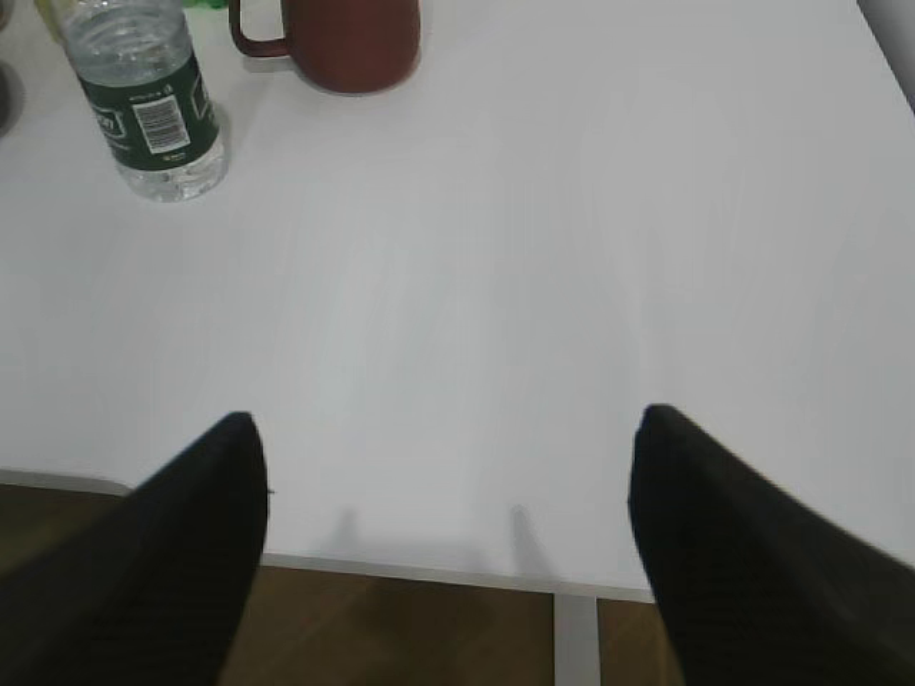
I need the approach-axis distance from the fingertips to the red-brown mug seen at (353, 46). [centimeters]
30.1 cm.

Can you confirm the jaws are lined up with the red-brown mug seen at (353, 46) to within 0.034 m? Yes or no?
No.

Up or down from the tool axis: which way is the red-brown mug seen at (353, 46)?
Up.

